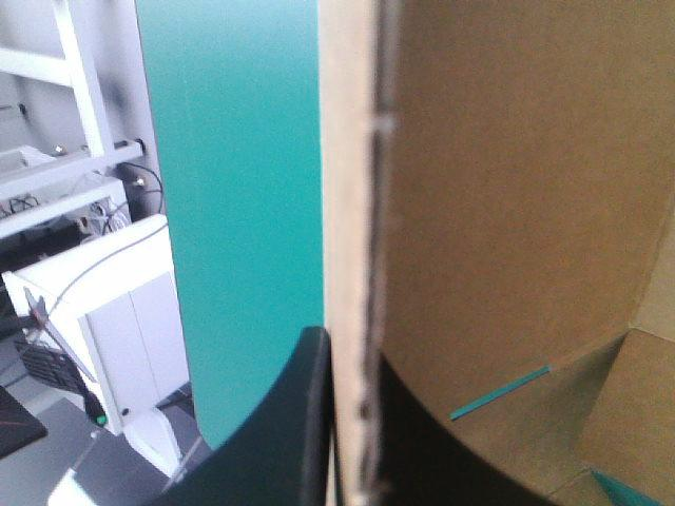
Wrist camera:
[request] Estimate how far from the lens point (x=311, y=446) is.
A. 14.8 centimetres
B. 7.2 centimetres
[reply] B
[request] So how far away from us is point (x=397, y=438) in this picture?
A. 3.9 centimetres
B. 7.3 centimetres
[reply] B
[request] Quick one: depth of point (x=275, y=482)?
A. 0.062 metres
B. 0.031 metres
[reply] A
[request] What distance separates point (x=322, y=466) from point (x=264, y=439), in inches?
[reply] 0.3 inches.
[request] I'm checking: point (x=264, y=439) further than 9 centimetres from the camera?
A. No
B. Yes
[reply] A
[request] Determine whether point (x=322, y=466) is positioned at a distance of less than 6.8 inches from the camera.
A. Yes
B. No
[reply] A
